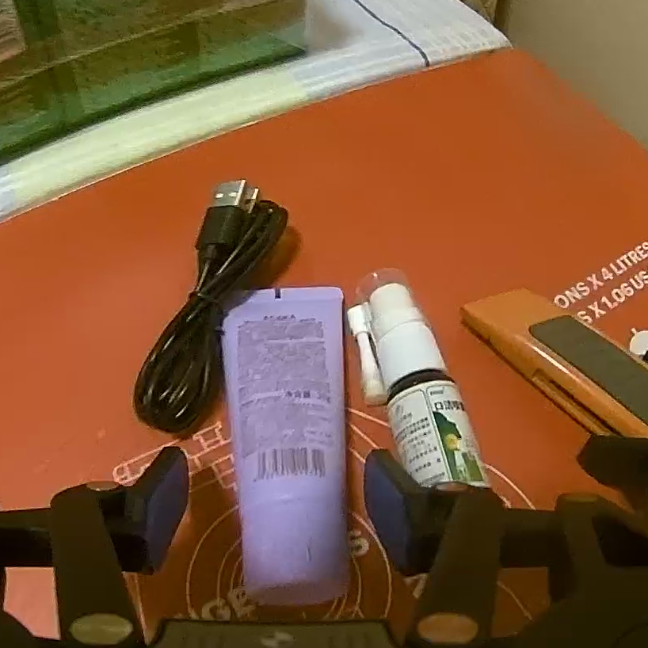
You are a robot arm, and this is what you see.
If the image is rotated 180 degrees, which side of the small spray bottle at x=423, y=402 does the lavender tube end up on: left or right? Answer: Right
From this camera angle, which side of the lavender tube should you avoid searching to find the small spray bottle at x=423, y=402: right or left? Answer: Left
